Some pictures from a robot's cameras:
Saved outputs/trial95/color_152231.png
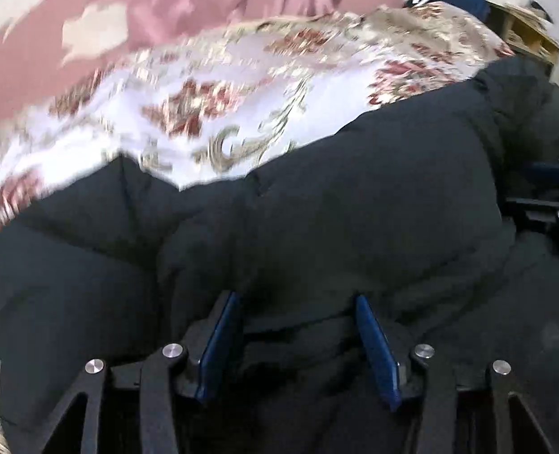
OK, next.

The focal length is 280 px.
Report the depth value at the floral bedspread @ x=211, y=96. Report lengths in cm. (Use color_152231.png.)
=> Approximately 33.6 cm
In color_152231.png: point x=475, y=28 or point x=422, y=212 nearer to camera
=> Point x=422, y=212
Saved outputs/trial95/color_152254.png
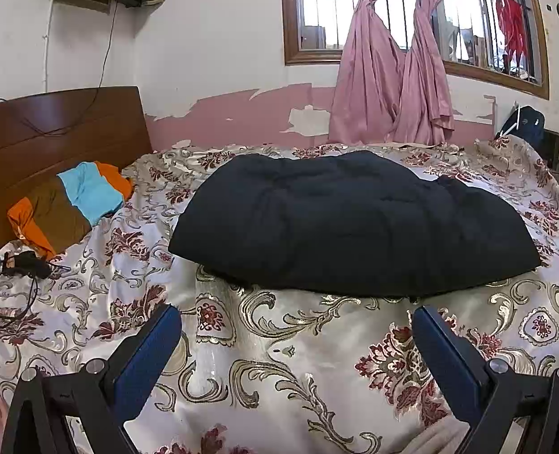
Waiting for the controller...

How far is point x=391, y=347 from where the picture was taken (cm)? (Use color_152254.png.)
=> Approximately 25.7 cm
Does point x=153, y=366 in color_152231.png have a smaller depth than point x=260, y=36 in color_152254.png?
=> Yes
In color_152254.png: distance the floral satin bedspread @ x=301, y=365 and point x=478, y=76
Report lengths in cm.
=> Approximately 172.2 cm
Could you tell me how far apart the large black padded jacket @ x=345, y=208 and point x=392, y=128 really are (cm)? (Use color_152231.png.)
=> Approximately 6.3 cm
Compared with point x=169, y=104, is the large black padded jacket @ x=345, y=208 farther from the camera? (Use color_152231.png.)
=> No
